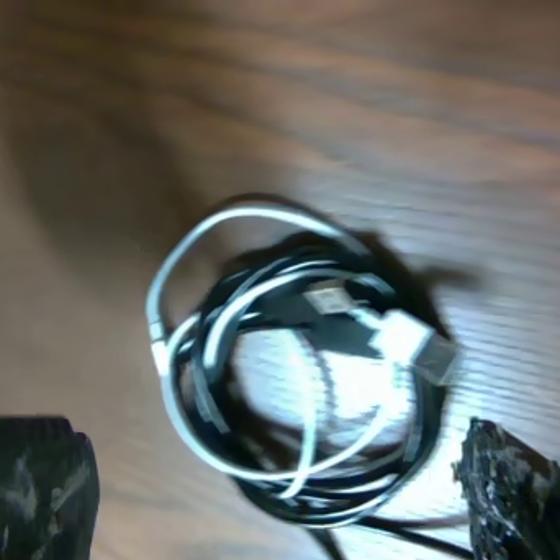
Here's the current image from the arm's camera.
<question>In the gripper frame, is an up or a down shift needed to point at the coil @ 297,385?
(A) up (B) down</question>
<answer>B</answer>
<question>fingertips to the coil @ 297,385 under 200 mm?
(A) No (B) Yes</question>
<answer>B</answer>
